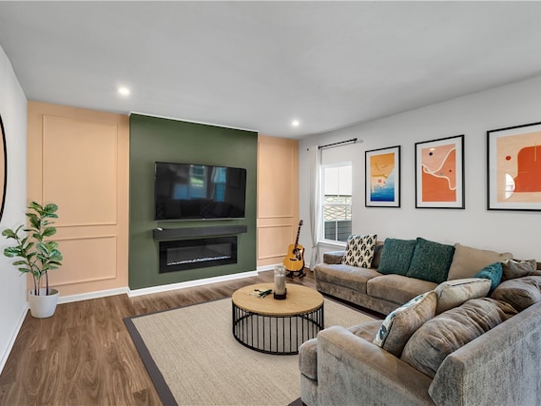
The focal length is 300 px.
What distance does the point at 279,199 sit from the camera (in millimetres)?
5892

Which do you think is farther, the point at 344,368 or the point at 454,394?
the point at 344,368

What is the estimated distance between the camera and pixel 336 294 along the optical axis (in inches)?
156

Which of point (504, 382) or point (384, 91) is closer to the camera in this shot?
point (504, 382)

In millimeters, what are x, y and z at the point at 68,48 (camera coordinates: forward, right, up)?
(2486, -1640, 1262)

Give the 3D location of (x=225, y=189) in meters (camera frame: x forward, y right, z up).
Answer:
(5.00, -0.74, 0.22)

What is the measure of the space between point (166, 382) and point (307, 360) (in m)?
1.14

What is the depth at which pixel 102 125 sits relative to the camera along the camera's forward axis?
166 inches

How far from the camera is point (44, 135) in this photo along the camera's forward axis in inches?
152

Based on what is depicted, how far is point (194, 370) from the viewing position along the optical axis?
2406 millimetres

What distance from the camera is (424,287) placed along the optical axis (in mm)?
3140

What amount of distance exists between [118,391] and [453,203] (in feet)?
12.6

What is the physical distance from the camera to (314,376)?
5.89 ft

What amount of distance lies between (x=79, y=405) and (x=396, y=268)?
10.9 feet

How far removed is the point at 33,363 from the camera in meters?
2.51

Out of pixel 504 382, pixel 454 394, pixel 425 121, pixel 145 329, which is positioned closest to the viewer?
pixel 454 394

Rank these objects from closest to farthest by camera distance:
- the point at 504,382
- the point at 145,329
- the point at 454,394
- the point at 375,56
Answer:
the point at 454,394 → the point at 504,382 → the point at 375,56 → the point at 145,329

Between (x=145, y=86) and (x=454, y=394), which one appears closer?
(x=454, y=394)

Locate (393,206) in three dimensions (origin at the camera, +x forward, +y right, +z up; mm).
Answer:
(4306, 1762, -53)

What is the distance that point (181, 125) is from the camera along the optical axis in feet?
15.3

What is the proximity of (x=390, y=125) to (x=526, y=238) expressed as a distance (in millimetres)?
2170

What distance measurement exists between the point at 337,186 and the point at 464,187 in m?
2.18

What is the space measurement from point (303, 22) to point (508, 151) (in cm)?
258
